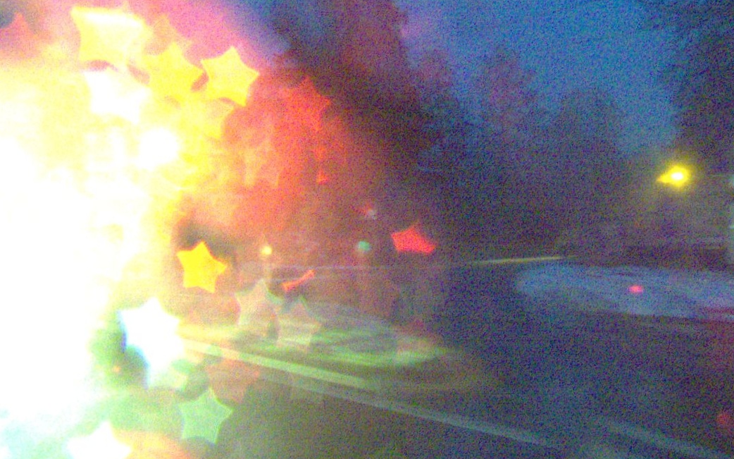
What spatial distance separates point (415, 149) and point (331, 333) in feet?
101

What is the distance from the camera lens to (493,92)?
2779 inches

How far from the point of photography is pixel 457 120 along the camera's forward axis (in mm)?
66905

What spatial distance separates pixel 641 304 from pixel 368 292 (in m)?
7.59

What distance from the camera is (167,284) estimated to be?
2607 centimetres

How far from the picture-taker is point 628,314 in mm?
12729

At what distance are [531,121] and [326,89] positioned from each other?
31.8 m

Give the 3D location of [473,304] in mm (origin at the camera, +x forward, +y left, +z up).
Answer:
(14899, -2282, -1570)

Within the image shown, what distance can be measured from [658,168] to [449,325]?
47882 mm

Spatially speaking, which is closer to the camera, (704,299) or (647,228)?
(704,299)

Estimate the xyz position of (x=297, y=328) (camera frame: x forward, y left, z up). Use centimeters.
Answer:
(1034, 98, -138)

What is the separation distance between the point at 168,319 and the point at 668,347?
815 cm

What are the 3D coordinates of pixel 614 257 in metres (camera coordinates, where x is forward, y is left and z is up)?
(25.64, -9.33, -1.04)

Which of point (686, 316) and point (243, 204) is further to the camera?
point (243, 204)

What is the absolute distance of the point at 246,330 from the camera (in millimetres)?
10129

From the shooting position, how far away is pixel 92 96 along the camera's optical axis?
1454 cm

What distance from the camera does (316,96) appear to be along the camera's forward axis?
4031 centimetres

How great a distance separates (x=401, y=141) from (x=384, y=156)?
4.48ft

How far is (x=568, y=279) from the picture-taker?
67.5 feet

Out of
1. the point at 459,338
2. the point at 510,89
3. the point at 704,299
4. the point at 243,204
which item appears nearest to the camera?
the point at 459,338

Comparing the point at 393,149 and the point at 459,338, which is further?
the point at 393,149

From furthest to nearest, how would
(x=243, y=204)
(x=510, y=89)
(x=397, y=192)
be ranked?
1. (x=510, y=89)
2. (x=243, y=204)
3. (x=397, y=192)

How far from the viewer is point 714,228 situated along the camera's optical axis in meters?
18.8
